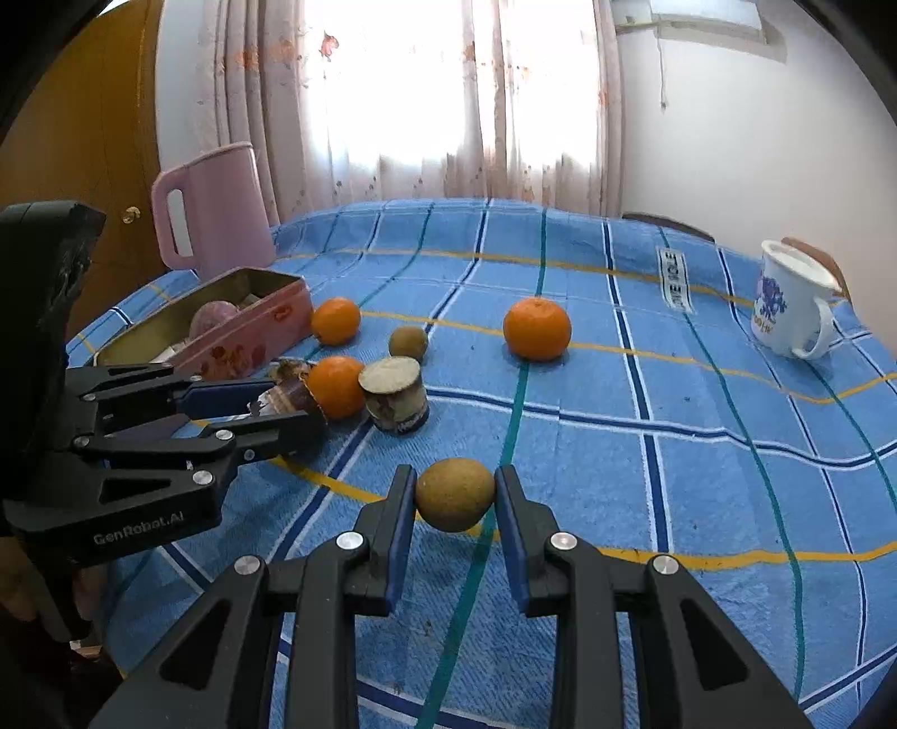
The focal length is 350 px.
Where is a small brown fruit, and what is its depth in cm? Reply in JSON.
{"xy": [456, 494], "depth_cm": 10.7}
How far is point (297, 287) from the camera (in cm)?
24.6
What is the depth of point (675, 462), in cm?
14.7
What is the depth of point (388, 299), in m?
0.314
